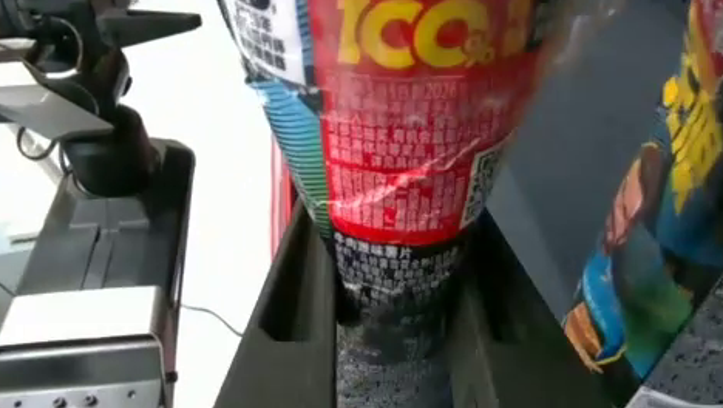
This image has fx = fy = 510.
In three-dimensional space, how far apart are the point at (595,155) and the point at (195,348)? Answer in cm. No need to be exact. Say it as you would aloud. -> one hundred nine centimetres
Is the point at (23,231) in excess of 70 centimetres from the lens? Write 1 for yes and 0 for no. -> 1
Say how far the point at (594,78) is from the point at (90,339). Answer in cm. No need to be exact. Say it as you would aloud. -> forty-five centimetres
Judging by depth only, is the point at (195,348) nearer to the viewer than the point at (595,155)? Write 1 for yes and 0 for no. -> 0
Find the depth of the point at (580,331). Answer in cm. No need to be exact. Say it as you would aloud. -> nineteen centimetres
